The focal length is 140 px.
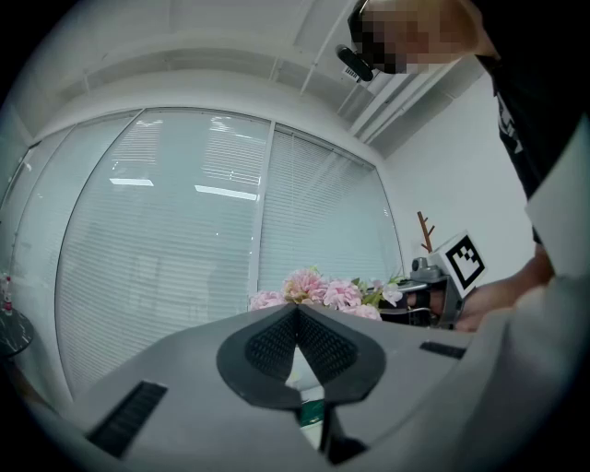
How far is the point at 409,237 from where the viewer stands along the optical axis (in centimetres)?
108.9

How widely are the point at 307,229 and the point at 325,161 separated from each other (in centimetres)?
62.0

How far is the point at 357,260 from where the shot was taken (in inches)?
30.37

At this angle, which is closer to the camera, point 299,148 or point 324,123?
point 299,148

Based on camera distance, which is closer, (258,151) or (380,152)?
(258,151)

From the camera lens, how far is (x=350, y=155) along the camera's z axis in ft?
3.776

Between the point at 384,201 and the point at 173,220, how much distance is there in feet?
4.910

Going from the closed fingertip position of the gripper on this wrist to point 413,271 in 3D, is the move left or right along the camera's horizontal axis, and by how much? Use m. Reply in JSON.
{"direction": "right", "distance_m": 0.182}

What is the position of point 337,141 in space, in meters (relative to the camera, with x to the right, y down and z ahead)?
(0.402, -0.896, 1.141)

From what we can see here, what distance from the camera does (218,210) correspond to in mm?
569

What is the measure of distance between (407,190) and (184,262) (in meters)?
1.851

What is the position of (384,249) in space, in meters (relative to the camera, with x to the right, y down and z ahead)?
(0.648, 0.098, 0.905)

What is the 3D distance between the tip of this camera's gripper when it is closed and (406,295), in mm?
130

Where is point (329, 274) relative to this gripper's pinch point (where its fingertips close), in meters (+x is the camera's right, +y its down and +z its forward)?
(0.164, 0.141, 0.567)

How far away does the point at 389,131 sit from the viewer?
1381 millimetres

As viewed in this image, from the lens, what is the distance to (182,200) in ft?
1.695

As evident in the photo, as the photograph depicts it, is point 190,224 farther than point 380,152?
No

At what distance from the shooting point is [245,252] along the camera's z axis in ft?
1.830

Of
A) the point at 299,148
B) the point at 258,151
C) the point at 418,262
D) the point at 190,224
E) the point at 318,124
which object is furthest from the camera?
the point at 318,124

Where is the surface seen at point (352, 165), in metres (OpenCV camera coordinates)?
(0.510, -0.629, 1.113)

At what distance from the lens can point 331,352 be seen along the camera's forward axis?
0.065 meters

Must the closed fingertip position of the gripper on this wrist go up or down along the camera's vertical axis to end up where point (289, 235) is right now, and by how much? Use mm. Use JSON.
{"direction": "up", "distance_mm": 55}

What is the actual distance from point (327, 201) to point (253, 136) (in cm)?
65.3

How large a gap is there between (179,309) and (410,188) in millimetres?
1941

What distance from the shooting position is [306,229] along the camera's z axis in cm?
71.2

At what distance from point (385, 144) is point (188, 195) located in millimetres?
2173

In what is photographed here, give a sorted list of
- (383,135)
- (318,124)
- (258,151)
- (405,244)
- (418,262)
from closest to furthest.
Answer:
1. (418,262)
2. (258,151)
3. (405,244)
4. (318,124)
5. (383,135)
